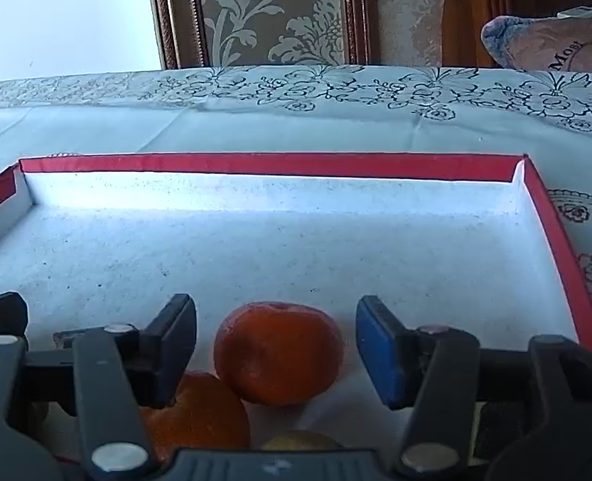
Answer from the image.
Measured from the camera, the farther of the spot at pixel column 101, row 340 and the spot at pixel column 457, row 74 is the spot at pixel column 457, row 74.
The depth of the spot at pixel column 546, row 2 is 1045 millimetres.
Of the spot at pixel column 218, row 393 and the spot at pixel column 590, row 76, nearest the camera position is the spot at pixel column 218, row 393.
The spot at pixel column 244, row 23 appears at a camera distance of 883 millimetres.
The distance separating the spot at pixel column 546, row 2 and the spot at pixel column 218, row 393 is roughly 1228 millimetres.
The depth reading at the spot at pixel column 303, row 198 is 291 millimetres.
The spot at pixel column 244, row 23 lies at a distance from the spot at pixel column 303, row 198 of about 700 millimetres.
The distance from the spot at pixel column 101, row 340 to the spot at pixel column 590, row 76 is 538 millimetres.
